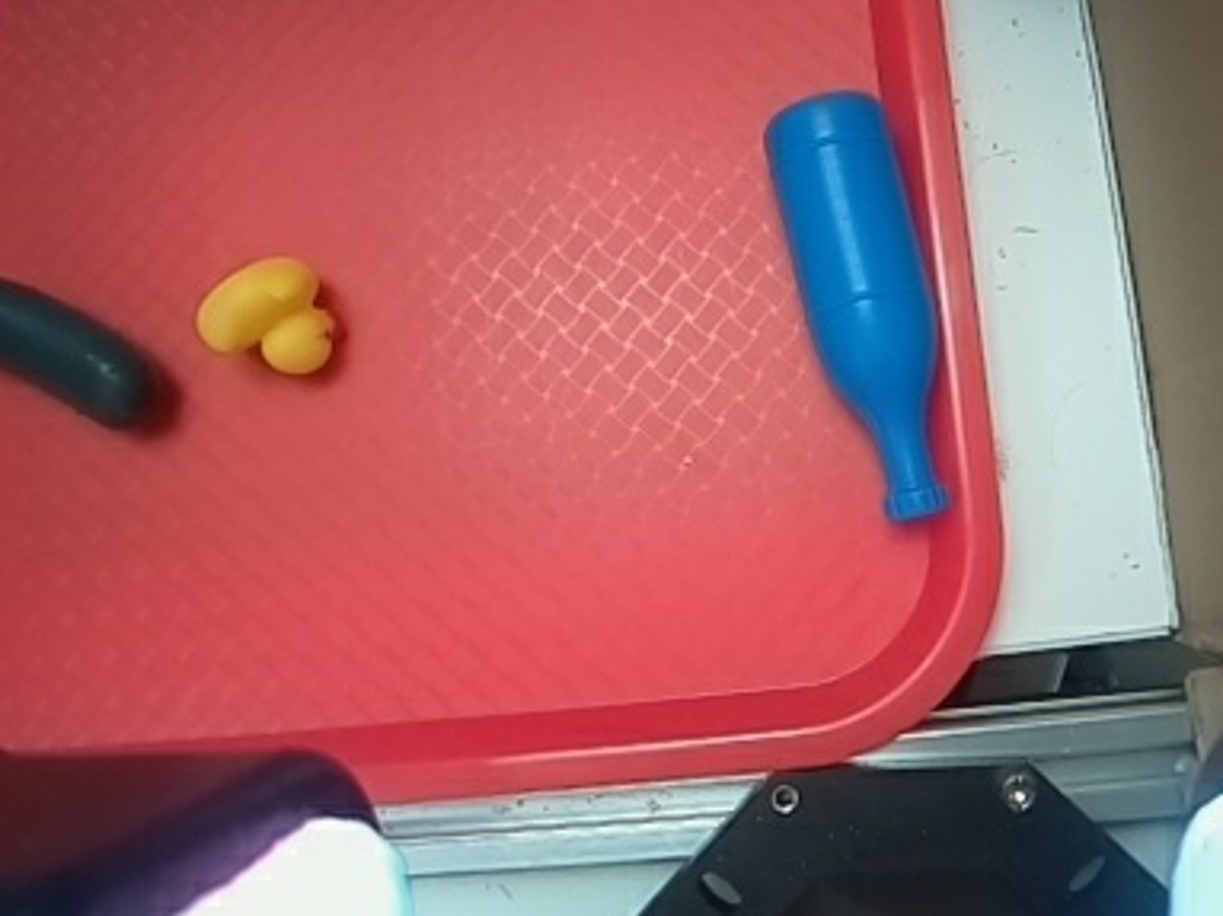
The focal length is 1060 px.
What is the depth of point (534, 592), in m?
0.296
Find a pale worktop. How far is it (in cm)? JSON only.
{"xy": [1064, 458], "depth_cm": 29.9}
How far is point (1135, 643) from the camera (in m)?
0.296
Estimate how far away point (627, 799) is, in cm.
29.3
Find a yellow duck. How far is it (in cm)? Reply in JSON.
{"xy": [269, 317], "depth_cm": 28.8}
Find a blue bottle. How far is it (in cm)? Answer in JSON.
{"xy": [857, 279], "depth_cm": 27.3}
